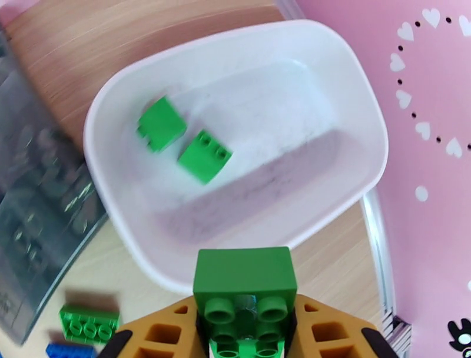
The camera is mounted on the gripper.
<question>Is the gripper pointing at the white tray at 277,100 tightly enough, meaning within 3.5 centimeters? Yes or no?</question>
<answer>No</answer>
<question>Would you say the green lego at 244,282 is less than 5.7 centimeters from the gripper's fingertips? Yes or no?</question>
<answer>Yes</answer>
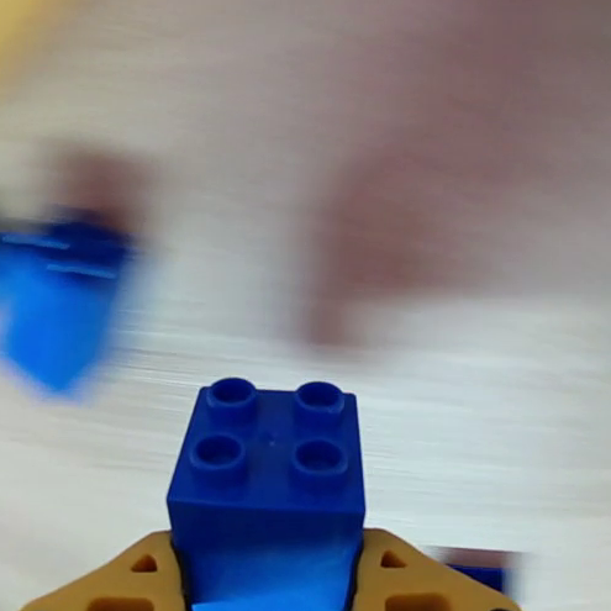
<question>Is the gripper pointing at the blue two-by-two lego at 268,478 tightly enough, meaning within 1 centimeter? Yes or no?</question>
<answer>No</answer>
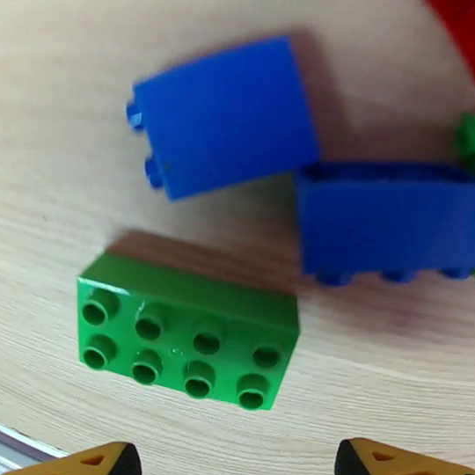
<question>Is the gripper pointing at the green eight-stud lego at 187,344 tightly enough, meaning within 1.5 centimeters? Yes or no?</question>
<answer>No</answer>
